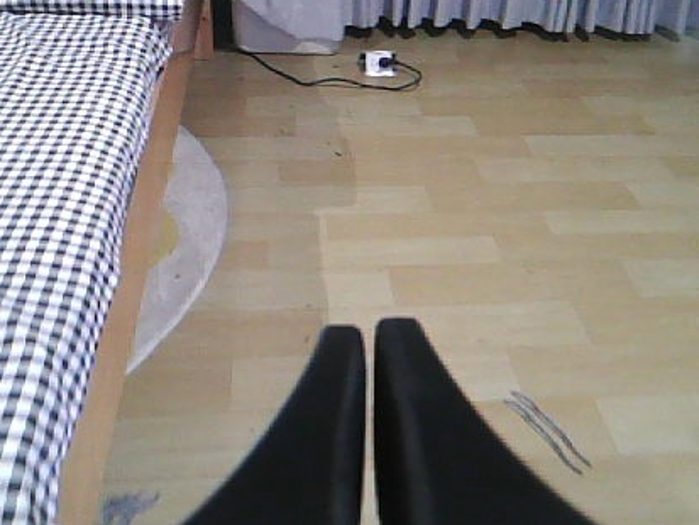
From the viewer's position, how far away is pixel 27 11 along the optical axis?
1.441 meters

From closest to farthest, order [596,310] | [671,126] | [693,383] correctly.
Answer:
[693,383]
[596,310]
[671,126]

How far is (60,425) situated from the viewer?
75.8 cm

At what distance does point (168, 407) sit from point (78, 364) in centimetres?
57.6

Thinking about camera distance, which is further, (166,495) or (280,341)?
(280,341)

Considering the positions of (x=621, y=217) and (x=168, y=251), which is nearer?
(x=168, y=251)

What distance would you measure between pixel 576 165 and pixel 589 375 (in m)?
0.773

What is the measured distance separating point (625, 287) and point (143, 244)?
986 mm

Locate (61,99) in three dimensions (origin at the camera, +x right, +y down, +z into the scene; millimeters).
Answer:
(-406, -231, 1179)

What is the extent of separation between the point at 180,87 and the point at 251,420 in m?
0.750

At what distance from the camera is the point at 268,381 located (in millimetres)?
1441

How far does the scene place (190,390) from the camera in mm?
1417

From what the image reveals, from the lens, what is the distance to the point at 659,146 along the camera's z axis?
2212 mm

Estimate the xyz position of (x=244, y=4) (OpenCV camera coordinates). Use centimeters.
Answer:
(-31.7, -77.5, 246.6)

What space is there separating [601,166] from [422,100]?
0.555 meters

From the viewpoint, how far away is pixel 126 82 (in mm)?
1253

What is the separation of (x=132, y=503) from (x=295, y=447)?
1228 mm

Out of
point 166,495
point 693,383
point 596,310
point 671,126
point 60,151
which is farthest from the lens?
point 671,126

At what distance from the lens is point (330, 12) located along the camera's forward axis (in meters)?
2.525

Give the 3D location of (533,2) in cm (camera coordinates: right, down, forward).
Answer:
(62.8, -88.2, 277.4)

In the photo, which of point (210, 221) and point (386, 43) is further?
point (386, 43)

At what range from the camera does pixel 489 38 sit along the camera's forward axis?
2.810 metres

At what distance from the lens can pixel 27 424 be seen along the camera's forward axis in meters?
0.729
